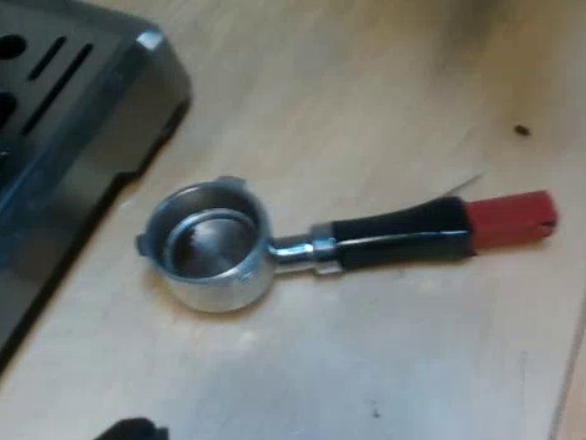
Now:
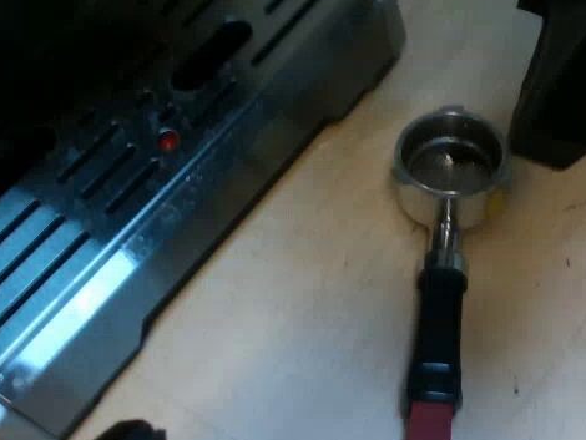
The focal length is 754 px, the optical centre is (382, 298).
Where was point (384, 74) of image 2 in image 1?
[178, 122]
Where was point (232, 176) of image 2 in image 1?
[21, 256]
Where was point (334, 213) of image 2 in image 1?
[150, 274]
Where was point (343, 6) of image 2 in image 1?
[113, 59]
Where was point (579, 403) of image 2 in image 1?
[439, 412]
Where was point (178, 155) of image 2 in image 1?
out of view
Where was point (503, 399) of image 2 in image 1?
[363, 427]
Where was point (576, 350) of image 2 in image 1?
[426, 360]
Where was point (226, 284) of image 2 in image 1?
[41, 375]
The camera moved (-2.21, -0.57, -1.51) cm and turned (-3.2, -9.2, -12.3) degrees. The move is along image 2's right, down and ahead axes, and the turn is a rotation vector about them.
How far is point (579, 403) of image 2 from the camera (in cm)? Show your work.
Same point in image 1: (439, 412)
Lens distortion: small
Without the rotation = (439, 412) rotated by (3.2, 9.2, 12.3) degrees = (540, 394)
Parallax in x = 540 - 579 = -39 px
Pixels from centre = 540 - 382 = 158 px
Depth = (focal length * move right - pixels from centre * move ahead) / parallax = (754 * (-2.21) - 158 * (-1.51)) / (-39) = (-1666.34 - (-238.58)) / (-39) = -1427.76 / (-39) = 36.6 cm
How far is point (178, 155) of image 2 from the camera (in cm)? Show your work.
Same point in image 1: out of view, so can't triangulate
Depth: about 37.2 cm
